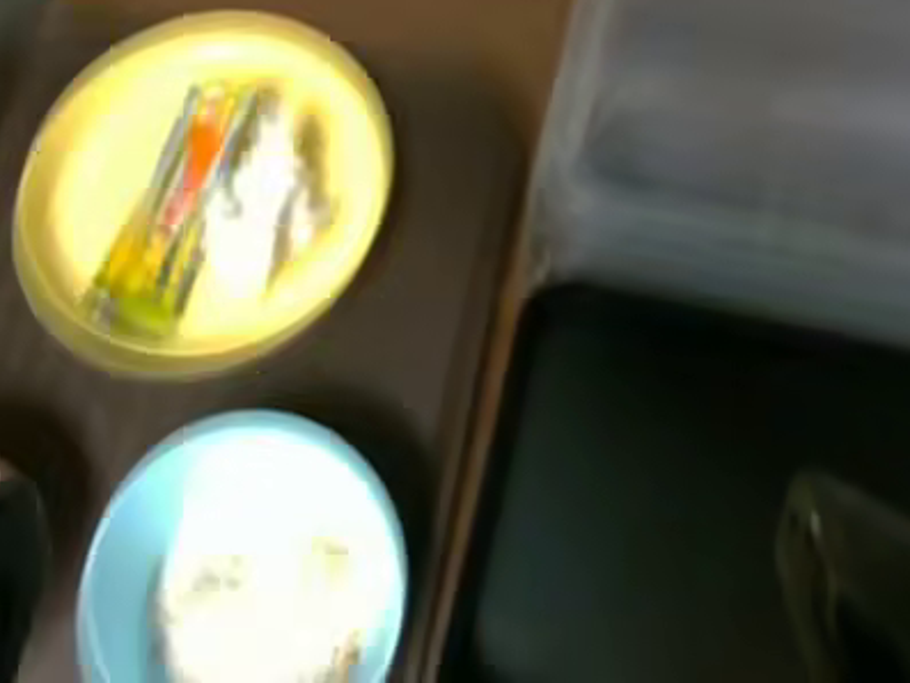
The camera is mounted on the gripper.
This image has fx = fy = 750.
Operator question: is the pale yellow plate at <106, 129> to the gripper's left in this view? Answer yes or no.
Yes.
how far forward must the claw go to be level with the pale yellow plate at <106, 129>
12.3 in.
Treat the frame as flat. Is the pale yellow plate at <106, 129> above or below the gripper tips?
Above.
